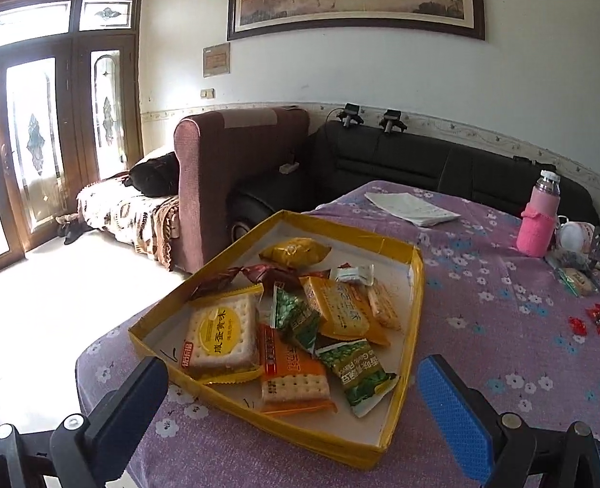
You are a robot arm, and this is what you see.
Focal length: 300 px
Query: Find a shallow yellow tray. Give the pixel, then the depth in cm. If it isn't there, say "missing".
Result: (307, 437), 16.7 cm
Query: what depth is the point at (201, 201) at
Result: Roughly 141.8 cm.
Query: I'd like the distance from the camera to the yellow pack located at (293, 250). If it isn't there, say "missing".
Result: Roughly 36.9 cm.
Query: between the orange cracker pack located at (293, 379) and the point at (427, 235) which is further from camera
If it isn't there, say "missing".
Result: The point at (427, 235).
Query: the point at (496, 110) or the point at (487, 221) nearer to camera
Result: The point at (487, 221).
